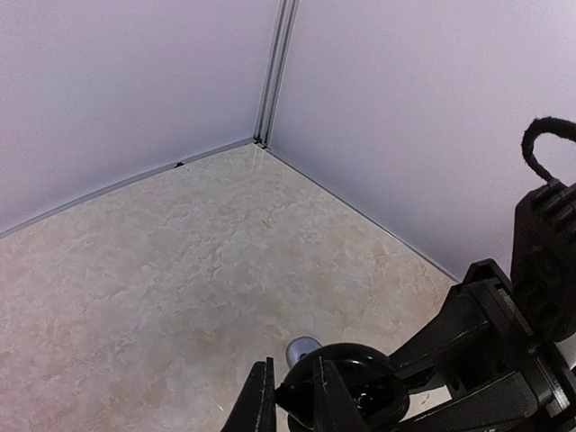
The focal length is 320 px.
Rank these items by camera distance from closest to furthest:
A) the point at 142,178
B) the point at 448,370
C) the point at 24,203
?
the point at 448,370
the point at 24,203
the point at 142,178

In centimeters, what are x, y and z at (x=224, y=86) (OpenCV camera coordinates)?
(-14.1, -28.4, 64.9)

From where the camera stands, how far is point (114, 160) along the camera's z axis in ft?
1.78

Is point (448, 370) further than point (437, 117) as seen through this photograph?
No

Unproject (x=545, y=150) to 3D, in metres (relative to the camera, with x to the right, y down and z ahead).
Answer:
(0.430, -0.110, 0.403)

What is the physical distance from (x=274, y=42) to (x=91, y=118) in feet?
1.44

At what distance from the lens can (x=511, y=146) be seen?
1.456 feet

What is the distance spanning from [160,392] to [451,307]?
1.038 ft

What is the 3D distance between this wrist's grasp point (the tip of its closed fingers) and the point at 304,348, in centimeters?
28.2

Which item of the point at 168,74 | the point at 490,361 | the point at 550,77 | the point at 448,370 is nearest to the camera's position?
the point at 490,361

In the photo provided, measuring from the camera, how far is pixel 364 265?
1.713ft

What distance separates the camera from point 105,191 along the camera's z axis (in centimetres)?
54.1

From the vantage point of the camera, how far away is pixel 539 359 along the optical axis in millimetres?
94

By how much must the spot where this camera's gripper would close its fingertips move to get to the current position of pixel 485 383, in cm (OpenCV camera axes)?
(7.5, 1.4, 0.1)

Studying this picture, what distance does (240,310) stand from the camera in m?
0.41

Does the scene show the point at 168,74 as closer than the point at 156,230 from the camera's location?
No

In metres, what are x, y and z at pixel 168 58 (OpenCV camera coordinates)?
(-0.221, -0.291, 0.506)

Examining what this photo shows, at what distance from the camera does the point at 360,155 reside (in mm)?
666

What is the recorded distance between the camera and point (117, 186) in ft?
1.83

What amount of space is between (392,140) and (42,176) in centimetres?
66.2

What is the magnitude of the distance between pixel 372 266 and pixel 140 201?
0.42 m

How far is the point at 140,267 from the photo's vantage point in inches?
16.60

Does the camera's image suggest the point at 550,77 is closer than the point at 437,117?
Yes

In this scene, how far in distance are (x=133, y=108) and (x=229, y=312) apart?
40.1 cm

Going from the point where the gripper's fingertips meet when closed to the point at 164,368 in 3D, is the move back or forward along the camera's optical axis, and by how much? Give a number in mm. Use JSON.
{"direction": "forward", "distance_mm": 227}

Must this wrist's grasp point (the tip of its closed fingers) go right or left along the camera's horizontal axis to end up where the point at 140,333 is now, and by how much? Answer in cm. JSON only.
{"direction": "left", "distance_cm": 18.5}

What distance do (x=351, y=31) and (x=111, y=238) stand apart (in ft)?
1.93
